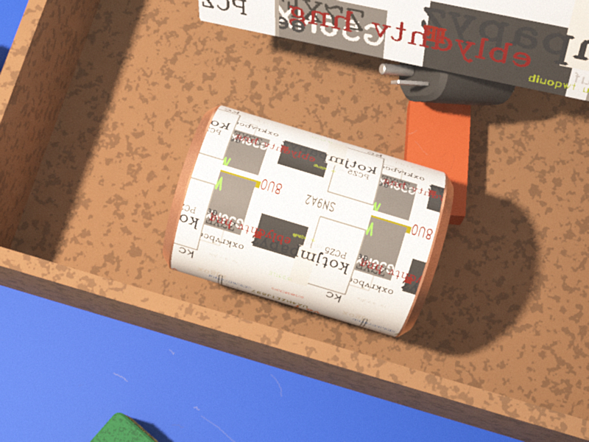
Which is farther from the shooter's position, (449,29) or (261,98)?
(261,98)

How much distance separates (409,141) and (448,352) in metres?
0.100

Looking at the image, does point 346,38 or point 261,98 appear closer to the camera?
point 346,38

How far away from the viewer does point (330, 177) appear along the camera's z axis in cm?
46.2

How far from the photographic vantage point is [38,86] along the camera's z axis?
1.688 feet

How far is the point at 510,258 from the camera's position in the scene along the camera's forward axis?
1.766 feet

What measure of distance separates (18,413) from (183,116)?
161 millimetres

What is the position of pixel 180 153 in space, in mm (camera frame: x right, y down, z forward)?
(-55, -33, 551)

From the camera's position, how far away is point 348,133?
1.815 ft

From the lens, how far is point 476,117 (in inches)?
21.85

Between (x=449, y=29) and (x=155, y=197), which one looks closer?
(x=449, y=29)

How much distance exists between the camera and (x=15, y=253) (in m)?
0.466

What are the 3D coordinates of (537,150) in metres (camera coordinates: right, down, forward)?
(0.118, -0.034, 0.551)

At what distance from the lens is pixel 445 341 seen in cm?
52.9

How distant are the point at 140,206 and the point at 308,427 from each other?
0.131m

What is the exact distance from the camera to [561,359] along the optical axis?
1.728 ft

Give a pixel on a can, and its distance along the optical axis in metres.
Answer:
(308, 221), 0.456 metres

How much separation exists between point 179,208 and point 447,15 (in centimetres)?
13.4
